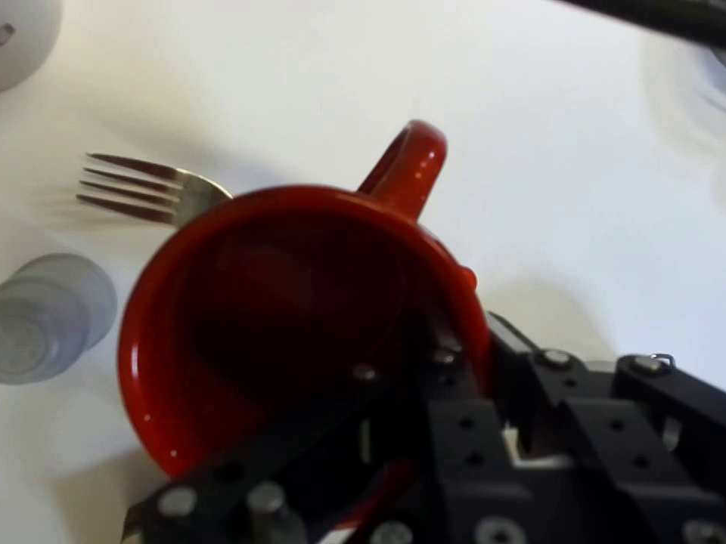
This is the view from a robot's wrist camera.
Prompt: From where this photo was taken, how far away is pixel (395, 69)?
Response: 28.1 centimetres.

Prompt: From the camera, how far is pixel (109, 462)?
Response: 26.1 centimetres.

Prompt: What distance is pixel (151, 212) from the camera at?
Response: 25.1 centimetres.

Prompt: How far back from the lens is pixel (178, 361)?
Response: 16.4 centimetres.

Prompt: distance pixel (395, 69) and pixel (346, 339)
Response: 15.8 centimetres.

